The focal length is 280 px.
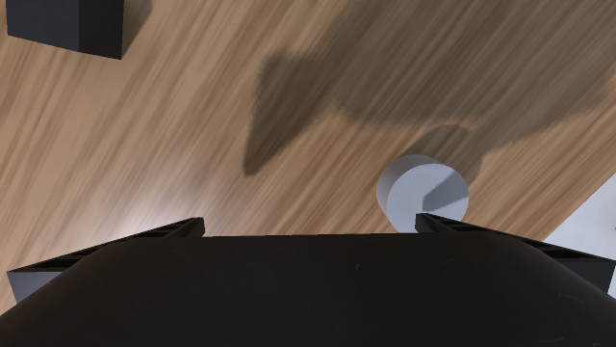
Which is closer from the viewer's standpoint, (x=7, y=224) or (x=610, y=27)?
(x=610, y=27)

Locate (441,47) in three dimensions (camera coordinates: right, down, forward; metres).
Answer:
(0.065, -0.062, 0.136)

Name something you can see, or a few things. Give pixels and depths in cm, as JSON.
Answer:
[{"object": "cylinder", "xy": [420, 191], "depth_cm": 13.4}, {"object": "block", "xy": [69, 24], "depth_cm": 10.7}]

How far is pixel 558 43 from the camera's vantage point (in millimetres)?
137

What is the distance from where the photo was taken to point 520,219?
0.16 meters

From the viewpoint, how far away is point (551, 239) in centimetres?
122.8

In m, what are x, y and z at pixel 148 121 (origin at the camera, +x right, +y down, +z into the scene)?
(-0.083, -0.027, 0.144)

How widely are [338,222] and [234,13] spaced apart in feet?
0.39

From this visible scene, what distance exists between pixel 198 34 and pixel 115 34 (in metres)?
0.04

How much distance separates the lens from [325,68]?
0.454 ft

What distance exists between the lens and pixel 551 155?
0.499 feet

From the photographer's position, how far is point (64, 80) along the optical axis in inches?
5.44

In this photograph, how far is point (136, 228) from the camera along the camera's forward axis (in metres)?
0.16

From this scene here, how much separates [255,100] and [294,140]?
2.8 centimetres

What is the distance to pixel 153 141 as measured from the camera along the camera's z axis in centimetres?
14.7

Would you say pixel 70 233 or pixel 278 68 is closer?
pixel 278 68

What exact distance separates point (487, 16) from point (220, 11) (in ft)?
0.42

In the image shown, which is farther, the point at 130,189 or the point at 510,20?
the point at 130,189
